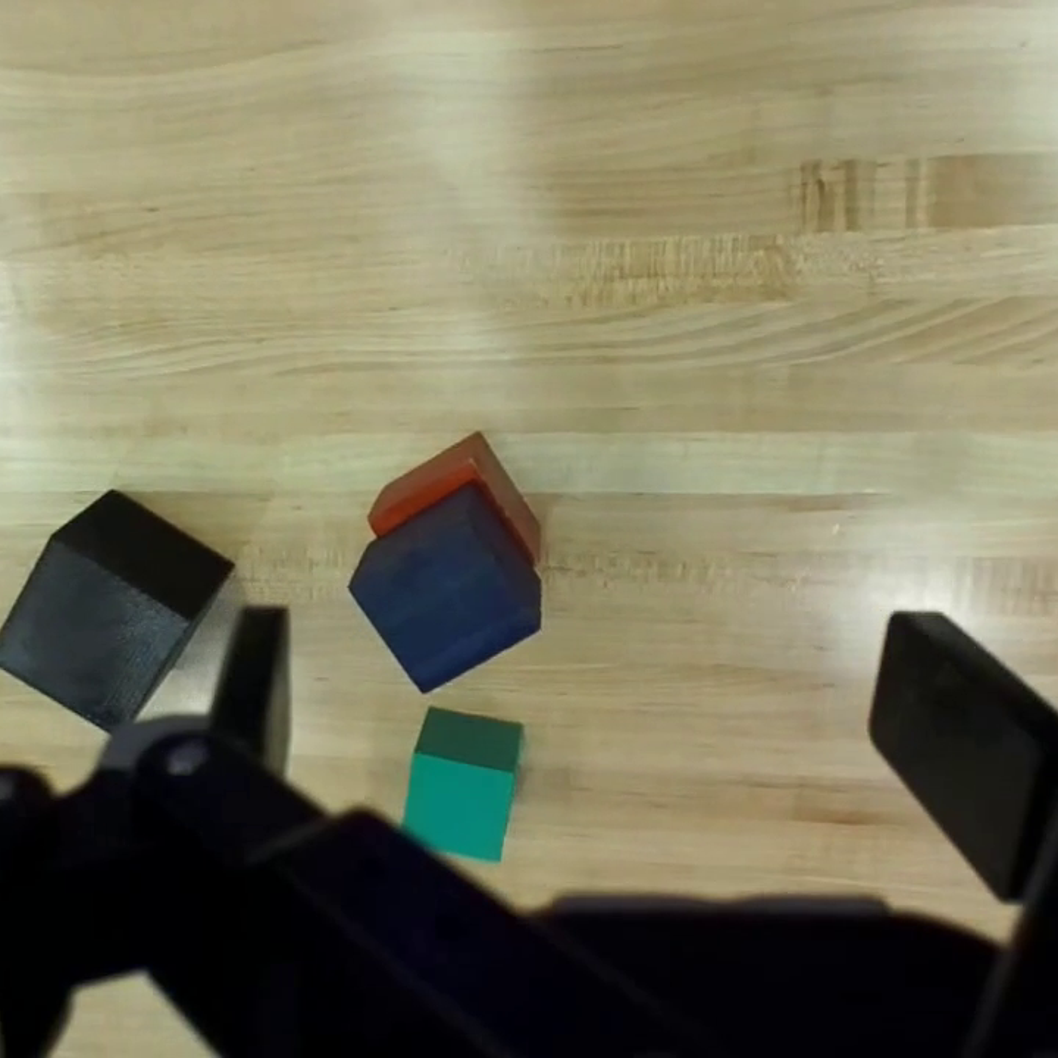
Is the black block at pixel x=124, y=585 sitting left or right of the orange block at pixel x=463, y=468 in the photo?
Left
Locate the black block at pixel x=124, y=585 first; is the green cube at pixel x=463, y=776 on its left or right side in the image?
Right
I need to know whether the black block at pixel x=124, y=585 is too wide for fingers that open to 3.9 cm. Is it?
Yes
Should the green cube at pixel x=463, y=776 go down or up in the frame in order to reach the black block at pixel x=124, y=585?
Up
